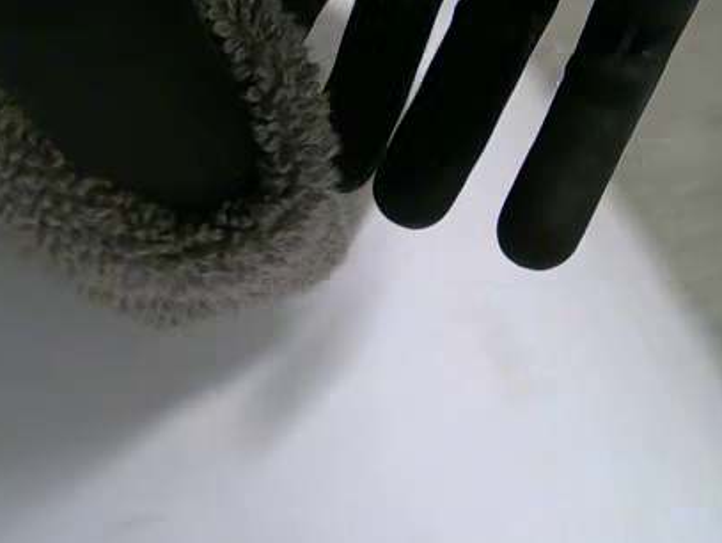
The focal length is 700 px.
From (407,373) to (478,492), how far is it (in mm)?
46

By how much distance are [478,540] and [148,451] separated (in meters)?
0.122

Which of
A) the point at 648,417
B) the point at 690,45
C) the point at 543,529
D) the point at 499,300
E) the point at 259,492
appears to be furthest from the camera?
the point at 690,45

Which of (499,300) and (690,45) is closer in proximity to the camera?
(499,300)

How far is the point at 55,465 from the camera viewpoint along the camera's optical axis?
0.445 feet

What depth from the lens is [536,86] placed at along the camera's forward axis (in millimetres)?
587

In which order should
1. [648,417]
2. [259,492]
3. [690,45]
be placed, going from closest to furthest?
[259,492] → [648,417] → [690,45]

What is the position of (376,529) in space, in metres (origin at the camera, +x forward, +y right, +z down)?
(0.195, 0.004, 0.071)

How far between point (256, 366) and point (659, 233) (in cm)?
54.3

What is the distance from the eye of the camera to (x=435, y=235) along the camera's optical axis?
11.89 inches

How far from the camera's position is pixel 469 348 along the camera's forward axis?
0.916 feet

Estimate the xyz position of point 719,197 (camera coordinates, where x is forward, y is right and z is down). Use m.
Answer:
(0.608, 0.305, -0.063)

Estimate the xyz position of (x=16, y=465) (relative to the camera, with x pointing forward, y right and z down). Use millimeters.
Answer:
(130, -65, 37)

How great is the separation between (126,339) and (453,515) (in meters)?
0.121

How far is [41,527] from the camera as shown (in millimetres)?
129

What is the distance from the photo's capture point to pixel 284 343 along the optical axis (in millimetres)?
200

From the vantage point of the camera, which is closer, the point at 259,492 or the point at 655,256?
the point at 259,492

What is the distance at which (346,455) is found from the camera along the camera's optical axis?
19.9 cm

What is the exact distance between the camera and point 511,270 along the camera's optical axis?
34.6 cm

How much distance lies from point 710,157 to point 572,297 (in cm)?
29.1

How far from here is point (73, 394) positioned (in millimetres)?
144

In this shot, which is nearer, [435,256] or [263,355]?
[263,355]

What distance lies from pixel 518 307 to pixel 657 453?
129 millimetres
